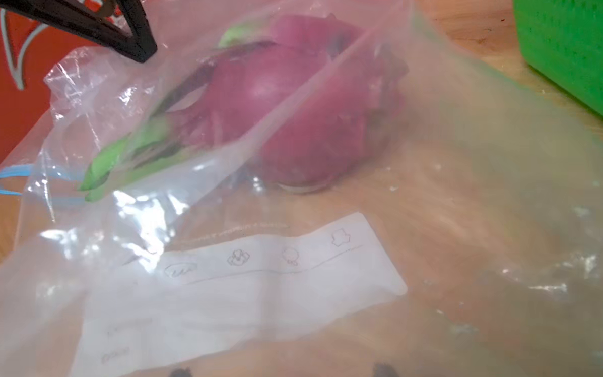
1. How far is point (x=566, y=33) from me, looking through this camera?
About 17.6 cm
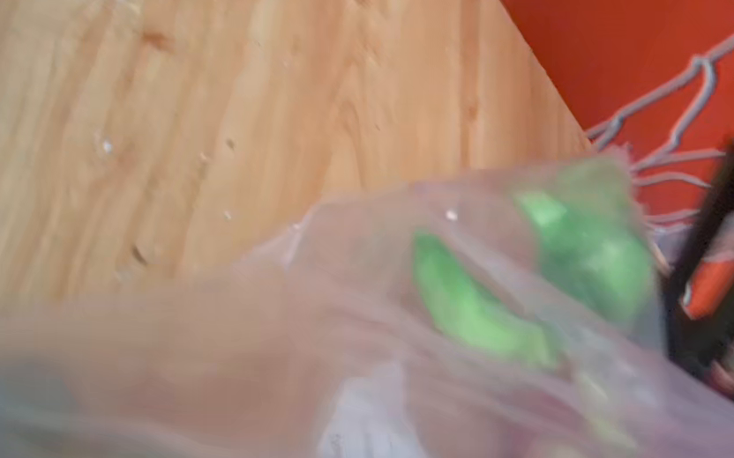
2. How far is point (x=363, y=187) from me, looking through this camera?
About 22.9 cm
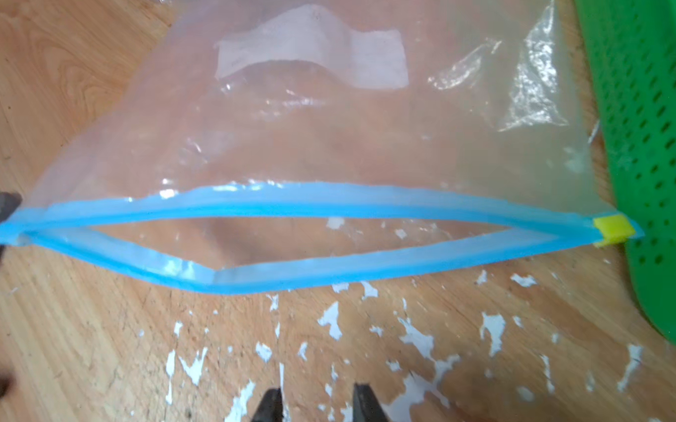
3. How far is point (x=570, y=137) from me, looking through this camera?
About 21.1 cm
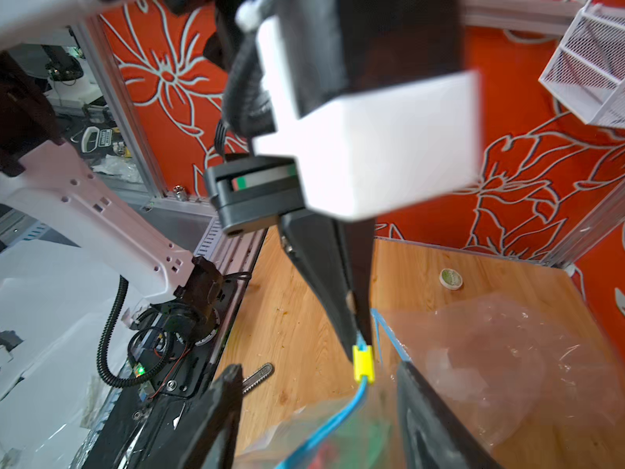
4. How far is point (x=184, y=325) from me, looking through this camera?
About 39.4 cm
